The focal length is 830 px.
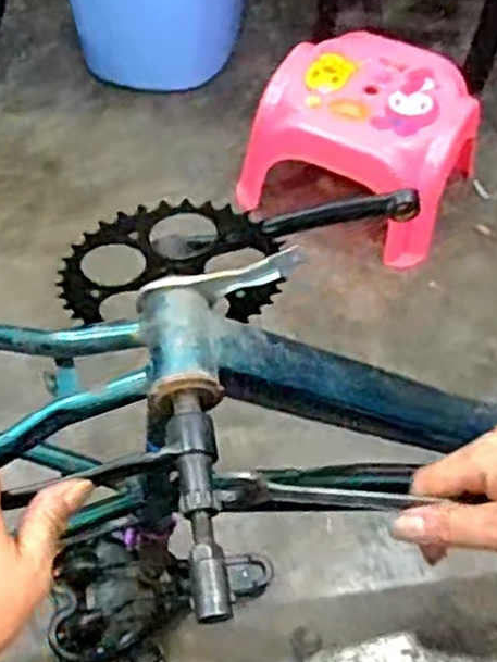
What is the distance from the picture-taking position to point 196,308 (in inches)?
19.58

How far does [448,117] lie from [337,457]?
454 mm

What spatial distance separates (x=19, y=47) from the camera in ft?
4.735

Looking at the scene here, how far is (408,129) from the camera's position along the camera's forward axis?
3.559 ft

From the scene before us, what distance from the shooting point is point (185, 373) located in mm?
470

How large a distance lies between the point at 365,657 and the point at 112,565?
0.291 metres

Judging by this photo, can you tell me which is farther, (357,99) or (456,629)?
(357,99)

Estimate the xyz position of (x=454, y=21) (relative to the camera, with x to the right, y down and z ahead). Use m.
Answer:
(0.341, -0.519, 1.493)

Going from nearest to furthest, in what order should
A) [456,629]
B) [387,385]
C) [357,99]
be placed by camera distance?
[387,385] → [456,629] → [357,99]

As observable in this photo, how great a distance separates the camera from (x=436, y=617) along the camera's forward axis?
92.2 centimetres

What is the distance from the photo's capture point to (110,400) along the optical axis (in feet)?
1.607

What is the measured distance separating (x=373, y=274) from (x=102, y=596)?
1.815 feet

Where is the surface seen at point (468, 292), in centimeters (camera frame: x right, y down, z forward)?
(30.2, -5.0, 120.5)

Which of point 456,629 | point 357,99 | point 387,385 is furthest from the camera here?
point 357,99

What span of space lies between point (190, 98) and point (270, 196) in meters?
0.248

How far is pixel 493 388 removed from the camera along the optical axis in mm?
1086

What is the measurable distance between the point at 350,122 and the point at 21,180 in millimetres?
513

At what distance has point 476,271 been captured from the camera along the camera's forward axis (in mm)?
1210

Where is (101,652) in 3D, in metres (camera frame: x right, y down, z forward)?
(-0.156, 0.343, 0.853)

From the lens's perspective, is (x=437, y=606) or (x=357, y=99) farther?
(x=357, y=99)

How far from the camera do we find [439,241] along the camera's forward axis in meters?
1.249

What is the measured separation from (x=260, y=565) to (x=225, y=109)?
786 millimetres

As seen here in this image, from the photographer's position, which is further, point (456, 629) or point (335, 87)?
point (335, 87)
